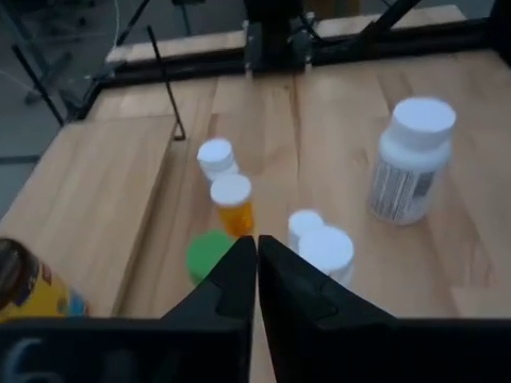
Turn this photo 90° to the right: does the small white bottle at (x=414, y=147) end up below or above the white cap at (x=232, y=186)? Below
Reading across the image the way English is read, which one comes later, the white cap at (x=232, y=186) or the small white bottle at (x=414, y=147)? The small white bottle
